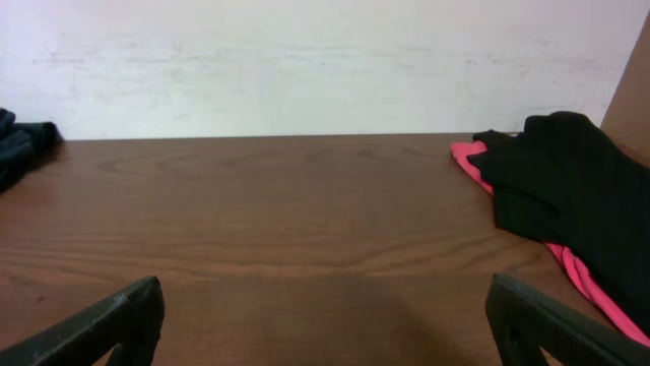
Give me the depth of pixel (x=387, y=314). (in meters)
0.280
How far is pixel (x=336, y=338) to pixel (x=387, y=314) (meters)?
0.049
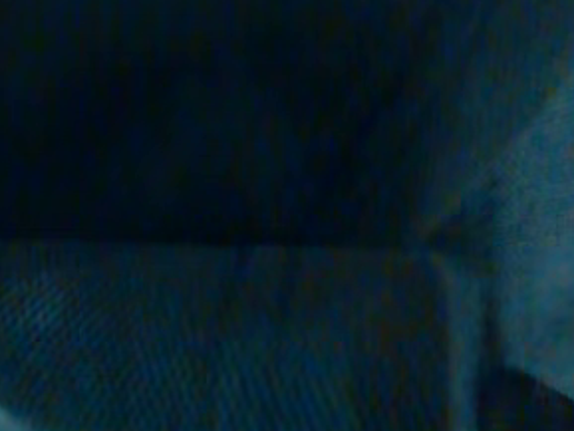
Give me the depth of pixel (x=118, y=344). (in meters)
0.075
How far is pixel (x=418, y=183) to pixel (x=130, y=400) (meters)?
0.052
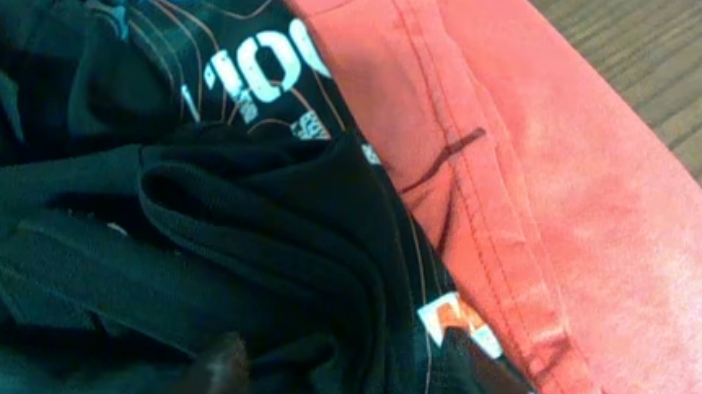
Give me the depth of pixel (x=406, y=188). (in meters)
0.214
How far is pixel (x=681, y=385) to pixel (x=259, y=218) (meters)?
0.161
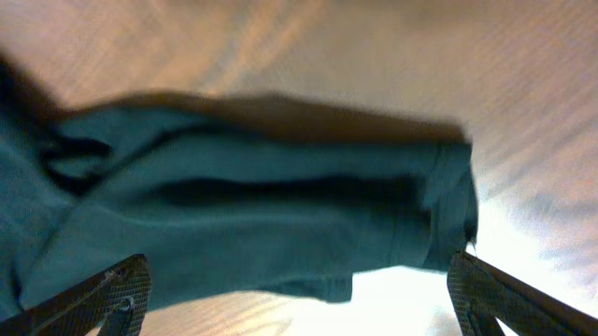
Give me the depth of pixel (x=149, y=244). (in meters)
0.246
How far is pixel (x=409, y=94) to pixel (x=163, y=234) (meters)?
0.211
